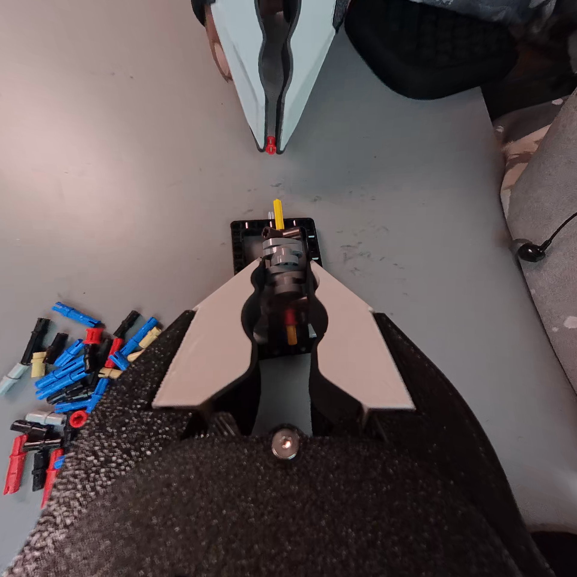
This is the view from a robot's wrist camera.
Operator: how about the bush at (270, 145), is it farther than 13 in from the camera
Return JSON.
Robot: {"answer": false}
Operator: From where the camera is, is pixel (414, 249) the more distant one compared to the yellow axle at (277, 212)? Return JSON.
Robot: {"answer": true}
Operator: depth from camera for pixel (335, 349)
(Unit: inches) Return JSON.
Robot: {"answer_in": 3.1}
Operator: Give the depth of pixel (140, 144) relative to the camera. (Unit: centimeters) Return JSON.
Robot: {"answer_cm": 16.7}
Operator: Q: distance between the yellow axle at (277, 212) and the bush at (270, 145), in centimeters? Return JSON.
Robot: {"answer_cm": 4.5}
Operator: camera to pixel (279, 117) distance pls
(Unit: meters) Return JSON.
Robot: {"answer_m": 0.145}
